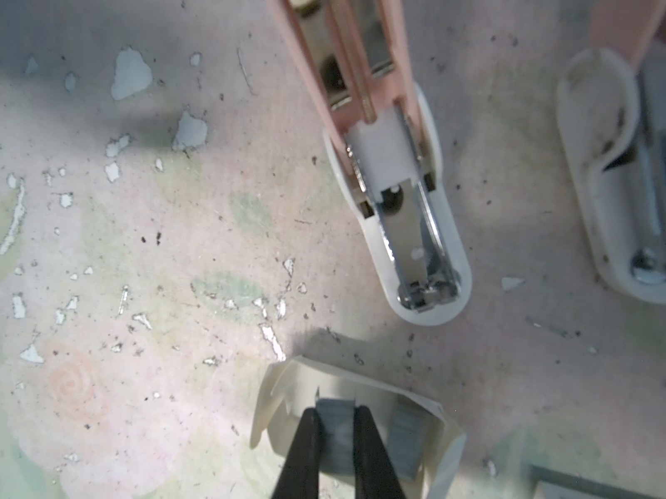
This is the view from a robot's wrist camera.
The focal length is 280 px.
Q: I'm trying to aim at the stapler at (x=344, y=37) — tell me the sideways and up/down shift. Round it.
A: Shift it 0 cm right and 10 cm up.
